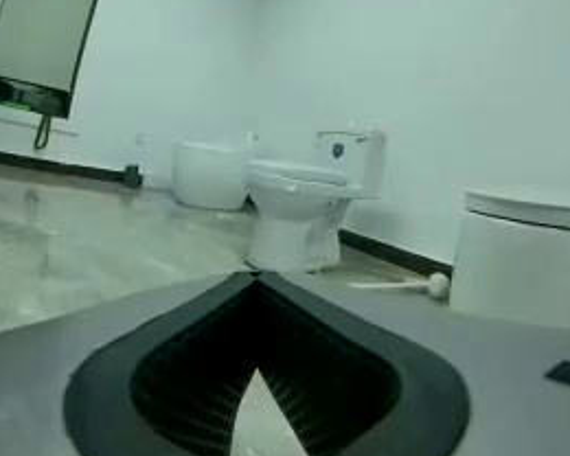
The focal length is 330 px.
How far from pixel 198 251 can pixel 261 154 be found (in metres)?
1.263

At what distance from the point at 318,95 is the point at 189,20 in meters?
1.424

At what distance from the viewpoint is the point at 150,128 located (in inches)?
101.48

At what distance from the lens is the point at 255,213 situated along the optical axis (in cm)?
252.1

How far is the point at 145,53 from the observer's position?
2355 millimetres

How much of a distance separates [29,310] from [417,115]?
6.219 feet

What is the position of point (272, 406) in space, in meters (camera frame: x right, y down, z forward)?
(-0.018, 0.363, 0.680)

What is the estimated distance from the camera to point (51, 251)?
1.050 m

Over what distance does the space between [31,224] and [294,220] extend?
1.111m

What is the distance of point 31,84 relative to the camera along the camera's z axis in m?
2.025

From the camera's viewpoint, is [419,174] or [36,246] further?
[419,174]

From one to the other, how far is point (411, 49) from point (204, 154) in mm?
1521

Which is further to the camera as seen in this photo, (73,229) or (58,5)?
(58,5)

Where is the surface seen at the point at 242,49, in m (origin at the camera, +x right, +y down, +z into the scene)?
(-0.394, -1.693, 2.828)

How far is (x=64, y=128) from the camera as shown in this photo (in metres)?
2.180

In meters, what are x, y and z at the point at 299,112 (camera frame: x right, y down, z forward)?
(0.123, -0.870, 2.444)

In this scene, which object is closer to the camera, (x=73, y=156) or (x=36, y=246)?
(x=36, y=246)

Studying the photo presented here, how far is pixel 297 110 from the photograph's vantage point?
8.055ft

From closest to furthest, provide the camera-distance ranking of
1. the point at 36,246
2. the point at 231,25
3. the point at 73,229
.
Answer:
1. the point at 36,246
2. the point at 73,229
3. the point at 231,25

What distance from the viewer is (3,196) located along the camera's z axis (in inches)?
54.63

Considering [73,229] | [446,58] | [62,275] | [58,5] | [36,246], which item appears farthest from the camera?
[58,5]

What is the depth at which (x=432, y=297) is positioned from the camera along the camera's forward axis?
1.443 metres

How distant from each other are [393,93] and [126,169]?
6.809 ft
